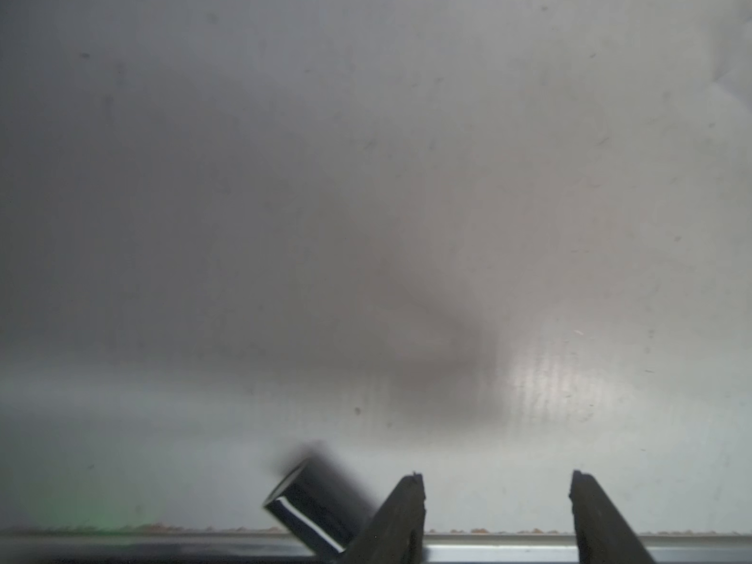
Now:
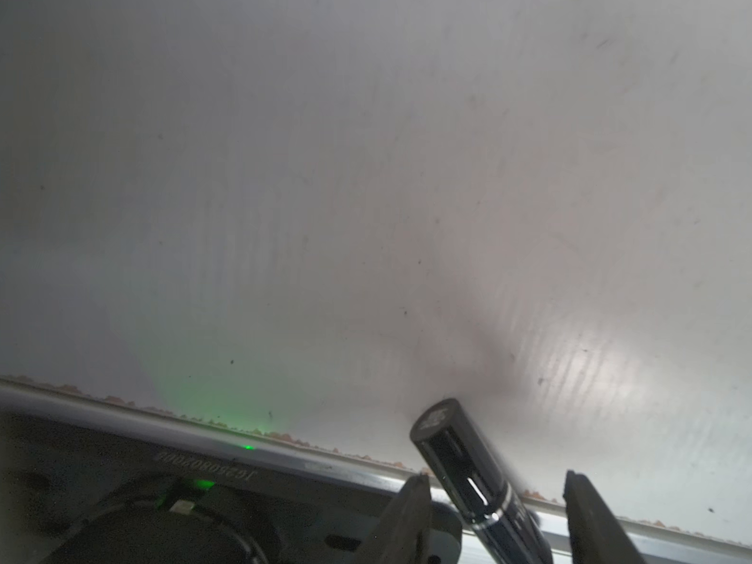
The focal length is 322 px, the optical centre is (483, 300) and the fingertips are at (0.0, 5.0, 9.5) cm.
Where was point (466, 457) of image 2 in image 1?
[320, 509]
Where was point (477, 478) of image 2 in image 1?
[336, 526]
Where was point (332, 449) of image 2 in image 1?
[206, 528]
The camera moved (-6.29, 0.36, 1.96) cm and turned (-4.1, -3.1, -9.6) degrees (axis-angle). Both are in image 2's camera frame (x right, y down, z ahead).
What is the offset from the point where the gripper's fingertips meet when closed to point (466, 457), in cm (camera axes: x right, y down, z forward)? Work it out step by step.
Same point in image 1: (320, 509)
Lens distortion: small
Corrected for the turn = (320, 509) rotated by (4.1, 3.1, 9.6) degrees = (319, 446)
Parallax in x = 319 - 466 = -147 px
Pixels from centre = 319 - 483 = -164 px
Depth = (focal length * move right - pixels from centre * move ahead) / parallax = (322 * (-6.29) - (-164) * 1.96) / (-147) = (-2025.38 - (-321.44)) / (-147) = -1703.94 / (-147) = 11.6 cm
Right of the camera ≈ -0.7 cm
Down from the camera ≈ 5.3 cm
From the fingertips = (right, down, depth) - fingertips = (-0.7, 5.3, 11.6) - (0.0, 5.0, 9.5) = (-0.7, 0.3, 2.1) cm
Would closing now pinch that exact spot? no
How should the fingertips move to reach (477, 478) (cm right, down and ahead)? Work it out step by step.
Same point in image 1: (336, 526)
Lens distortion: small
Corrected for the turn = (336, 526) rotated by (4.1, 3.1, 9.6) degrees = (331, 464)
Parallax in x = 331 - 477 = -146 px
Pixels from centre = 331 - 483 = -152 px
Depth = (focal length * move right - pixels from centre * move ahead) / parallax = (322 * (-6.29) - (-152) * 1.96) / (-146) = (-2025.38 - (-297.92)) / (-146) = -1727.46 / (-146) = 11.8 cm
Right of the camera ≈ -0.3 cm
Down from the camera ≈ 6.1 cm
From the fingertips = (right, down, depth) - fingertips = (-0.3, 6.1, 11.8) - (0.0, 5.0, 9.5) = (-0.3, 1.1, 2.3) cm
Would closing now pinch that exact spot? no
